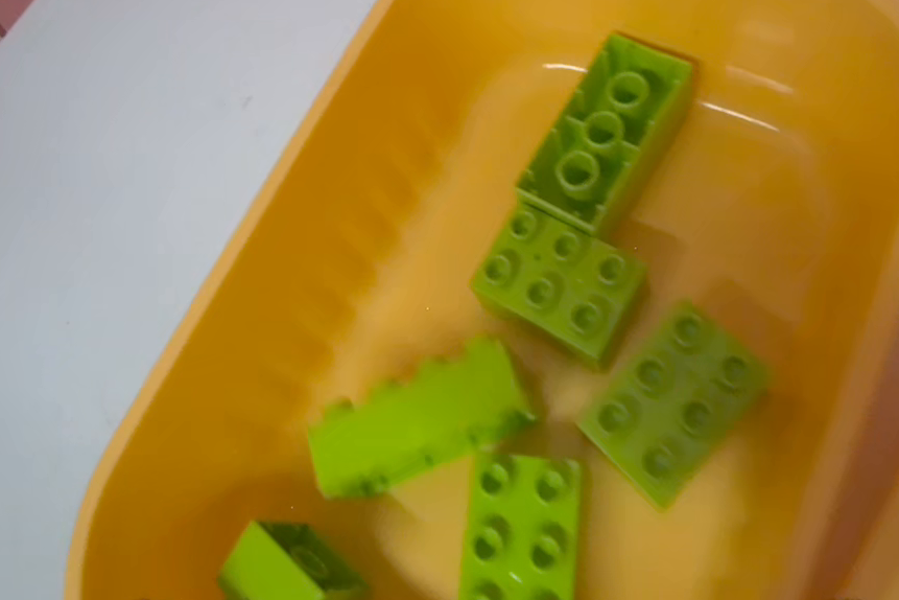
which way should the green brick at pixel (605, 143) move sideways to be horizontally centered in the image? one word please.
left

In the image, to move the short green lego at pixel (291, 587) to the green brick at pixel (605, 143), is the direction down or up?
up

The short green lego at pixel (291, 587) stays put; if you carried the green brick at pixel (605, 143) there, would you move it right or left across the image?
left

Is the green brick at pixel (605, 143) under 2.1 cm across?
no

